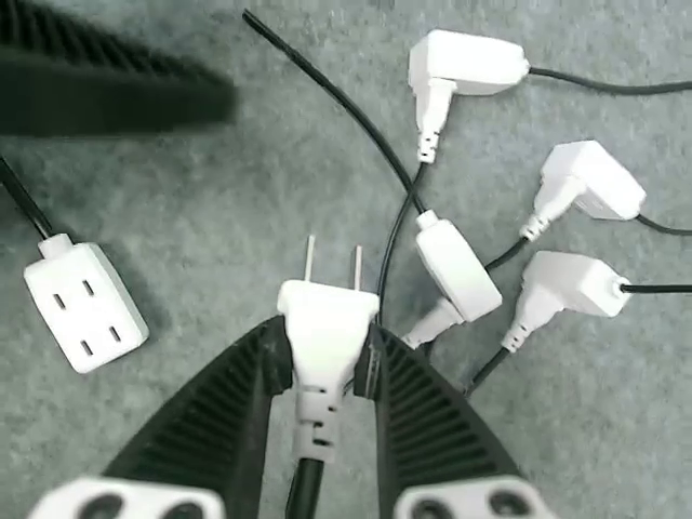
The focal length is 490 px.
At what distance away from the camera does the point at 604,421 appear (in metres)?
0.301

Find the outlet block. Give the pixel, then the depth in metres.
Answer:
[85, 306], 0.203 metres

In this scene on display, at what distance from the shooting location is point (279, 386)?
121 millimetres

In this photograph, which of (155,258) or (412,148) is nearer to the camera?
(155,258)

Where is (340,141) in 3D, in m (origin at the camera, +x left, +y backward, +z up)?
(0.008, -0.242, 0.059)

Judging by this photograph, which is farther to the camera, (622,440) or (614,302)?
(622,440)

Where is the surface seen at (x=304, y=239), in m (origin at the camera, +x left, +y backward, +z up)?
(0.025, -0.242, 0.010)

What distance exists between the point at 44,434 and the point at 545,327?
0.861ft

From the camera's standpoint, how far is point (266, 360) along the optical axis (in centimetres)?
11.7

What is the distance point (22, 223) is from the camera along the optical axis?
0.696ft

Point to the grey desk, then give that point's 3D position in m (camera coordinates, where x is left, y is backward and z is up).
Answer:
[196,195], at (0.074, -0.228, 0.030)

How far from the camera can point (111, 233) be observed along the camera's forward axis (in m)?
0.221

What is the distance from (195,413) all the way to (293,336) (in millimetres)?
37

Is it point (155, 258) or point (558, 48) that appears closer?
point (155, 258)

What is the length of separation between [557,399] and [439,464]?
0.772 ft

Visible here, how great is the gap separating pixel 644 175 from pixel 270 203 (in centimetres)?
22.2

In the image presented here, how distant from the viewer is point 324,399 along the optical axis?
4.79 inches

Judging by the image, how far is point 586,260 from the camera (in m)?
0.242

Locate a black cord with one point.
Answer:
[357, 114]

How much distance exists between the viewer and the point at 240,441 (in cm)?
9.1
